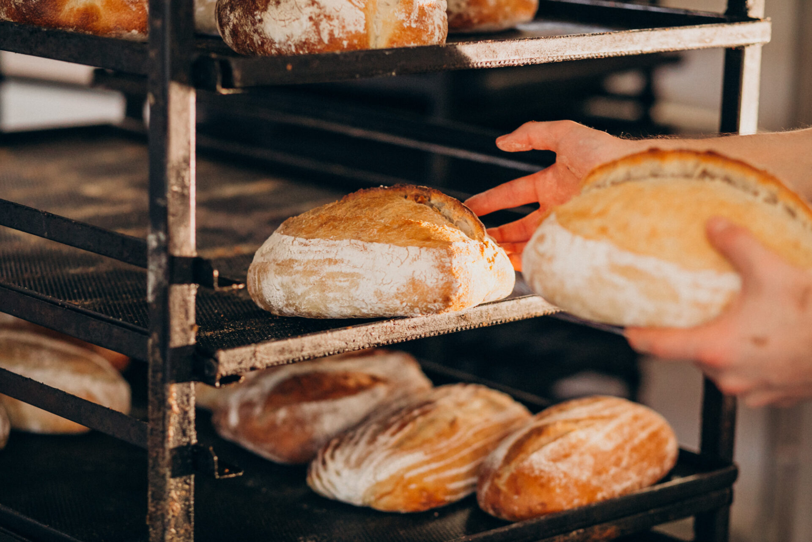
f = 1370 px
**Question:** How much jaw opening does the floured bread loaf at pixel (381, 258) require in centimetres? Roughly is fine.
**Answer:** 12 cm

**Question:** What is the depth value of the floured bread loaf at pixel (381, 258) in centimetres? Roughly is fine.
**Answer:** 133 cm

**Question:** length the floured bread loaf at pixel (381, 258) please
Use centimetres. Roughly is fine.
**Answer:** 25 cm

